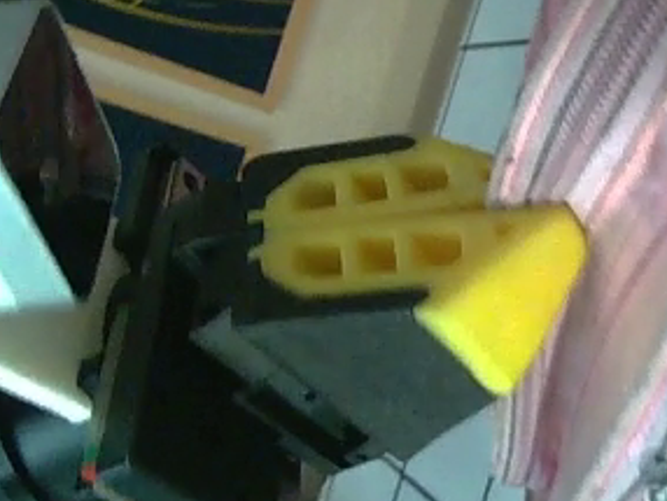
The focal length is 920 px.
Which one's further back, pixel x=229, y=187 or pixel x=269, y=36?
pixel x=269, y=36

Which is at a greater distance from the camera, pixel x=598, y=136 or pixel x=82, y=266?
pixel x=82, y=266

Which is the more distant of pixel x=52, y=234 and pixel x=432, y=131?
pixel x=432, y=131

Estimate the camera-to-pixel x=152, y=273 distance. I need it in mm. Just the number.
204

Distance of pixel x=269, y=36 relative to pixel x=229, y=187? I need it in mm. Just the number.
548

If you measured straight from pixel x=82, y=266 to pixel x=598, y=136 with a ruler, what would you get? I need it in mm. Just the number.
101

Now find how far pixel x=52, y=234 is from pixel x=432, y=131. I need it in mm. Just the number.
553

